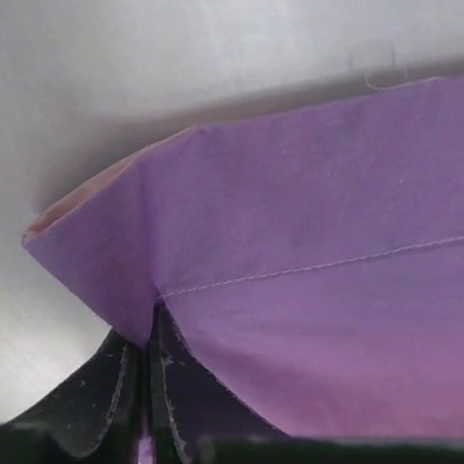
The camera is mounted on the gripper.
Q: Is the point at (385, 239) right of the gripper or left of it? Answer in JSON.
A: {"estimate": "right"}
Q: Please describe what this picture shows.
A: A purple piece of fabric with a stitched seam is gathered at one side by dark gripper fingers above a pale grey surface.
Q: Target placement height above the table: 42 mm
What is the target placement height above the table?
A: The target placement height above the table is 42 mm.
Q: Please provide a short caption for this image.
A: Gripper pinching purple stitched fabric
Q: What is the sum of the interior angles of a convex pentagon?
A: The interior angles of a convex pentagon sum to 540 degrees.
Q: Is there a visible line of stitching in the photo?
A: Yes, there is.
